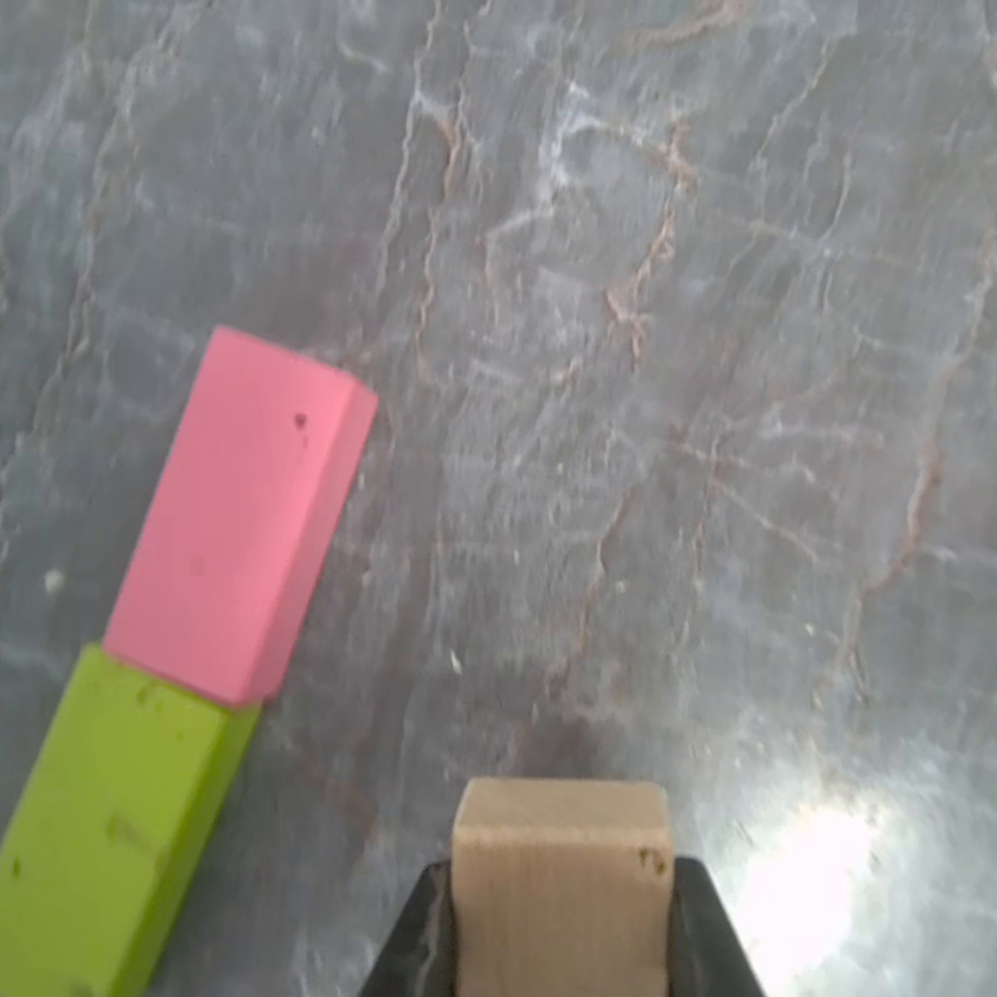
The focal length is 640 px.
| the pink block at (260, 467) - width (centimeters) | 3 |
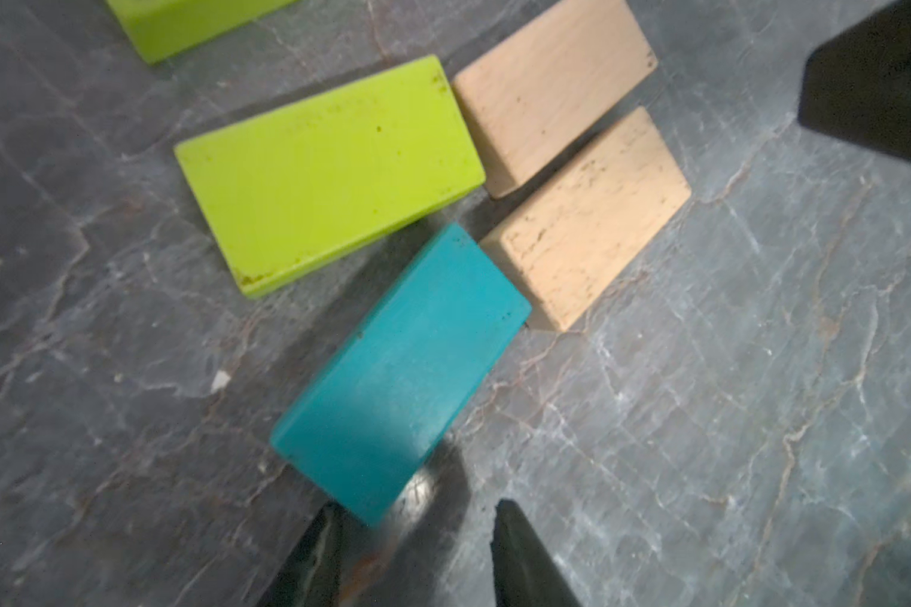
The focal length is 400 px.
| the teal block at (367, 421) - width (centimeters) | 3 |
